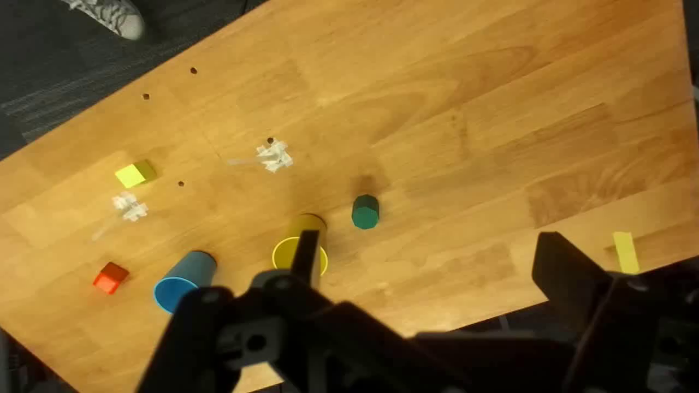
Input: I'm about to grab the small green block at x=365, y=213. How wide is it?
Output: 39 millimeters
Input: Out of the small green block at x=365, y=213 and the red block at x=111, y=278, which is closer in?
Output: The small green block
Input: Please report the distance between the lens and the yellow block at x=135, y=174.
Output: 568 millimeters
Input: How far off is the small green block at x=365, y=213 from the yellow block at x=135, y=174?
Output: 330 millimeters
